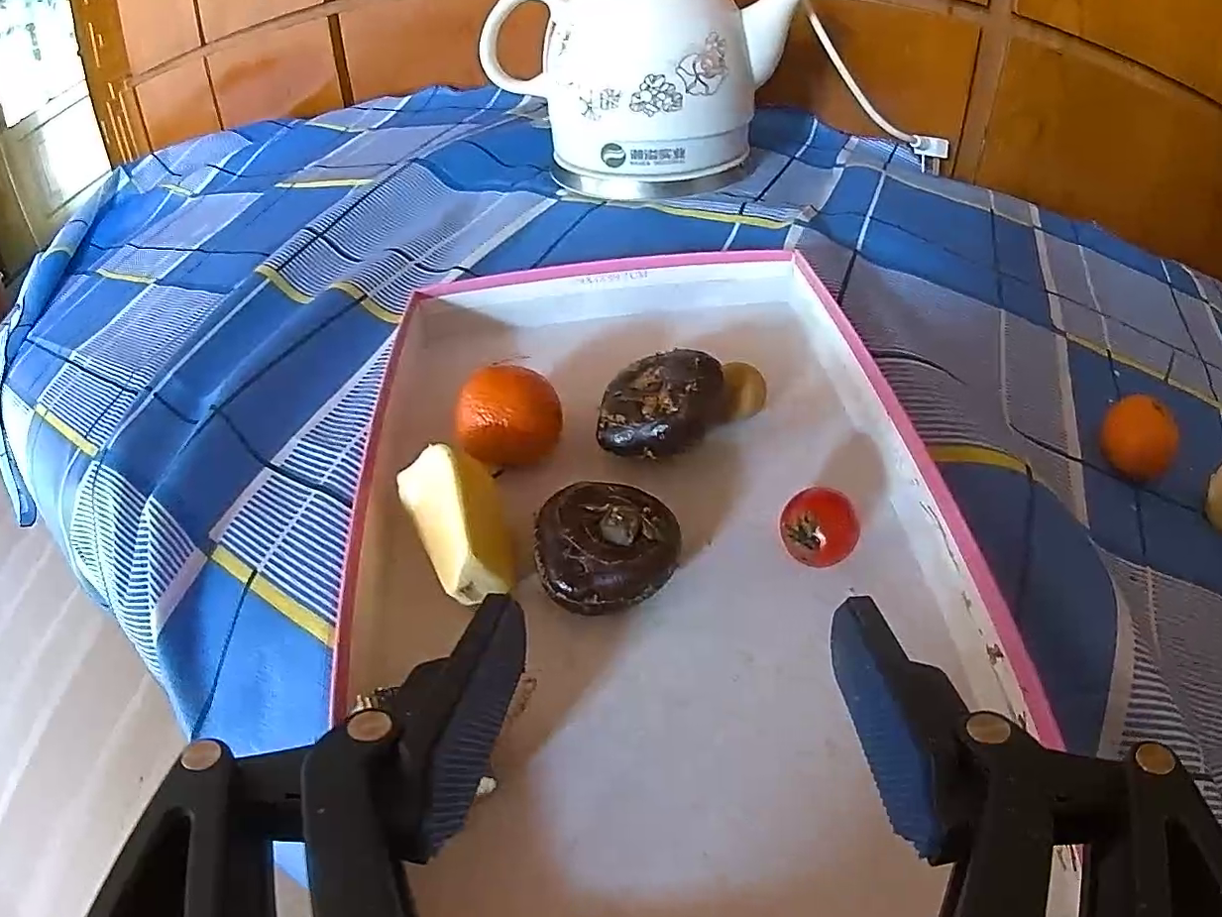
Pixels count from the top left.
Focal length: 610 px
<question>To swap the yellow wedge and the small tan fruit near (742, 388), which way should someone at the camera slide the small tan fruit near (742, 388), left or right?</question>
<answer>left</answer>
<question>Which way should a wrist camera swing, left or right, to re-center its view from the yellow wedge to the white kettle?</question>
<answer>right</answer>
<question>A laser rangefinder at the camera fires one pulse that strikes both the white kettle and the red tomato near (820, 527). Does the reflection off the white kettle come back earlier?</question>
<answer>no</answer>
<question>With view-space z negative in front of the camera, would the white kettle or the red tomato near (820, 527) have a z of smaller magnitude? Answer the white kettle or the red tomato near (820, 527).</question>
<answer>the red tomato</answer>
